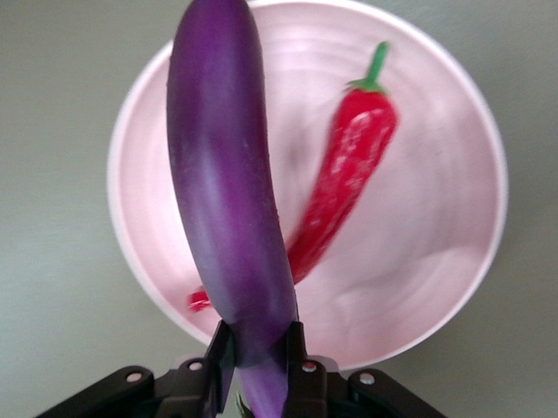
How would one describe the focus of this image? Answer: The image is somewhat soft and slightly blurry overall.
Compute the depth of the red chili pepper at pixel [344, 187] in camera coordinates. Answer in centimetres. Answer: 16.7 cm or so.
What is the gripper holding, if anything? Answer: A purple eggplant
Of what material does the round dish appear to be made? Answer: The round dish appears to be made of smooth plastic or a similar glossy material.
